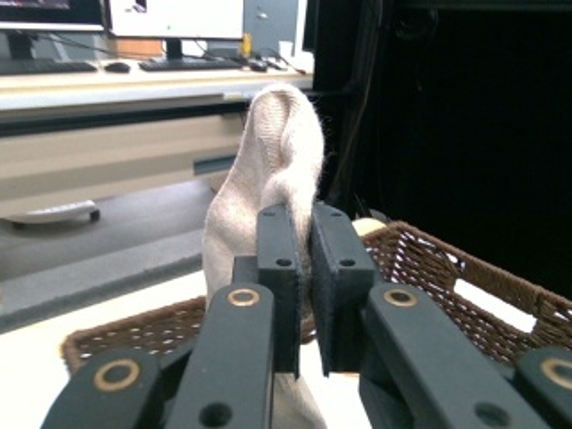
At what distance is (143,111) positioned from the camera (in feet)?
3.462

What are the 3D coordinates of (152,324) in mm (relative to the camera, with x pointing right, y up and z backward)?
(-110, -91, -312)

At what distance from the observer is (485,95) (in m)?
1.246

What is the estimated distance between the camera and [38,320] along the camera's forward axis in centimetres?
134.2

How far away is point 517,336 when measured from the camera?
39.0 cm

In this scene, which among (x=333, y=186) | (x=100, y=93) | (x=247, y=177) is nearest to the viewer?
(x=247, y=177)

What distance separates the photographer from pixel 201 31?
1.737 m

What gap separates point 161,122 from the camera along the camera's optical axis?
1.446 meters

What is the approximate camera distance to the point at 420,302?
0.231 feet

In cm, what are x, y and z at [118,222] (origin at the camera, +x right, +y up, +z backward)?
(-84.6, -4.1, -190.4)

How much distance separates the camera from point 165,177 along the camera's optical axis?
1554 millimetres

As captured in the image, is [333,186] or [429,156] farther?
[333,186]

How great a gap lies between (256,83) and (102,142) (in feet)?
2.057

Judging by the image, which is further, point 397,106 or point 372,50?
point 397,106

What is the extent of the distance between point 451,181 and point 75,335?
137.0 centimetres

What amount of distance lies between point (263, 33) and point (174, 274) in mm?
2844

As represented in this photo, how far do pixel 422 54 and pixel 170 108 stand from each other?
0.895 meters

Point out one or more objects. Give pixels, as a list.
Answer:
- sock (267, 168)
